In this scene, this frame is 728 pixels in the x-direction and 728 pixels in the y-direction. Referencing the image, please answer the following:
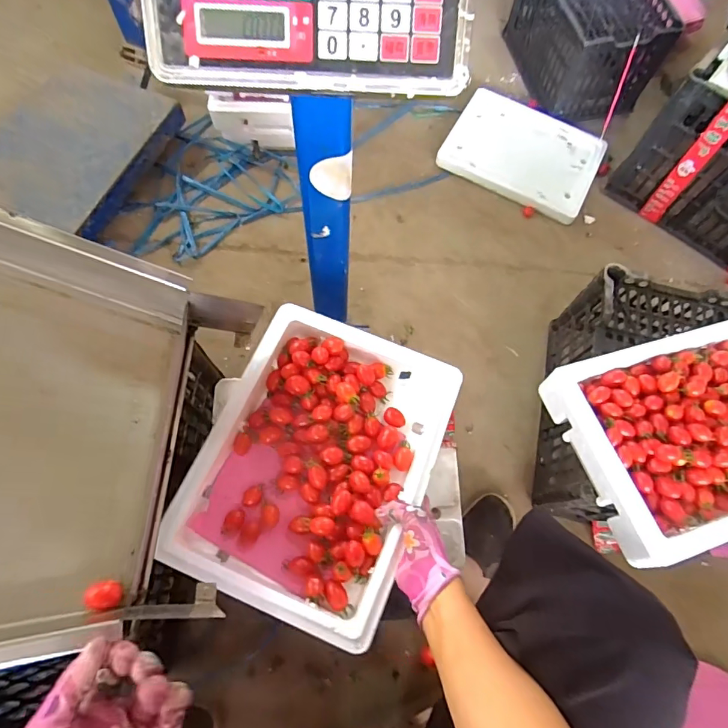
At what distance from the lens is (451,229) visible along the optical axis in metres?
1.02

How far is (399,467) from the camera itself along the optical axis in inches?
22.54

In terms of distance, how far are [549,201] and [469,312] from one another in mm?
344

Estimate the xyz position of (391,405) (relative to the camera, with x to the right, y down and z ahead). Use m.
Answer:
(0.037, 0.056, 0.617)

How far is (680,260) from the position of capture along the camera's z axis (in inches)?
39.73

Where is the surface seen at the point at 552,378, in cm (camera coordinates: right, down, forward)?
(26.8, 2.0, 64.6)

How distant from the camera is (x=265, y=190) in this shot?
103.3 centimetres

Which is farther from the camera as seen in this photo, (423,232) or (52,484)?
(423,232)

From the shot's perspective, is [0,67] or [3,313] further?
[0,67]

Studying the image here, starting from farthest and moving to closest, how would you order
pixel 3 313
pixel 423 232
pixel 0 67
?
pixel 0 67 > pixel 423 232 > pixel 3 313

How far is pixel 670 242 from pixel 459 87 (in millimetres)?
895

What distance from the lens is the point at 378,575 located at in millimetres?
511

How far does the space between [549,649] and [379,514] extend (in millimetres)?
207

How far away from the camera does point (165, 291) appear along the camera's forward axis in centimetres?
48.1

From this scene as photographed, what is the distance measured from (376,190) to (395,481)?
0.68 meters

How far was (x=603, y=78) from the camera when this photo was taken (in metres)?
1.05

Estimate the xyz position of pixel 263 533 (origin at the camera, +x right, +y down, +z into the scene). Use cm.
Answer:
(-12.3, 20.6, 55.3)

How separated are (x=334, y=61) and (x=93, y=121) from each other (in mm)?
847

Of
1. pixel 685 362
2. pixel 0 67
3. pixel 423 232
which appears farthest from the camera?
pixel 0 67

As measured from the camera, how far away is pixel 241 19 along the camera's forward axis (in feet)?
1.10

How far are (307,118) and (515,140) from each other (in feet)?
2.74

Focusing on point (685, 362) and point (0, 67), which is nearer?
point (685, 362)

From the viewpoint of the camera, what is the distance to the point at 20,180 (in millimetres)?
895
